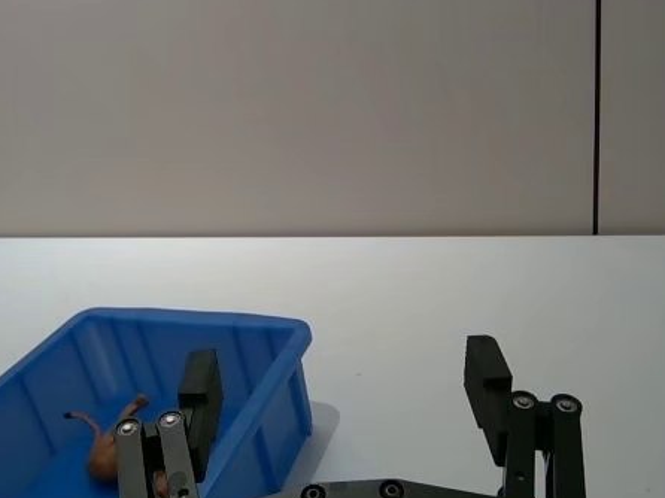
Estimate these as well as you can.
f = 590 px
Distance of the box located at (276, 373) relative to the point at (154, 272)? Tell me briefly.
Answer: ~33.5 centimeters
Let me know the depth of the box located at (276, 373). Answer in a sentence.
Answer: The camera is 32.2 centimeters from the box located at (276, 373).
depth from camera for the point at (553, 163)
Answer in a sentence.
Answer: That's 53.2 centimeters.
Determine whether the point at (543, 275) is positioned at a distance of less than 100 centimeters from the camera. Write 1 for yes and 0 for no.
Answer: 1
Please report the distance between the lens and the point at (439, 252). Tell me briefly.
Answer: Depth: 56.1 centimeters.
